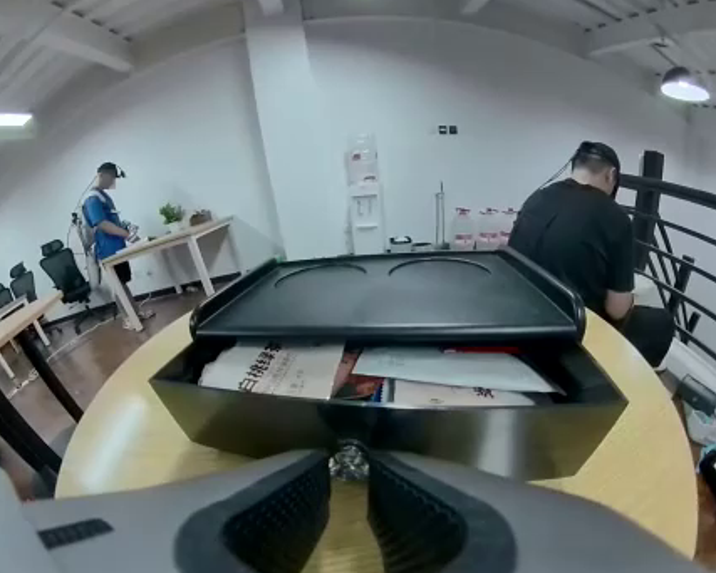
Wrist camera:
Question: Where along the depth axis is pixel (440, 203), counting from the camera? Measure in metres. Tell me briefly.
Answer: That's 2.68 m.

Question: Depth of pixel (468, 190) from the viewer? Measure in metres. Tell me briefly.
Answer: I'd estimate 2.65 m.

Question: Distance of pixel (468, 190) relative to pixel (191, 267)? Measure in metres. Tell me briefly.
Answer: Looks like 3.21 m.

Question: Please compare pixel (155, 128) and pixel (175, 287) and say which is nearer to the camera. Tell me briefly.
Answer: Pixel (155, 128) is nearer.

Question: Depth to pixel (191, 267), please. Measure in metres. Tell me briefly.
Answer: The depth is 2.63 m.

Question: Range to pixel (259, 183)? Measure in metres. Tell me briefly.
Answer: I'd estimate 2.47 m.

Question: Give me the depth of pixel (339, 218). Measure in metres. Tell me briefly.
Answer: I'd say 2.60 m.

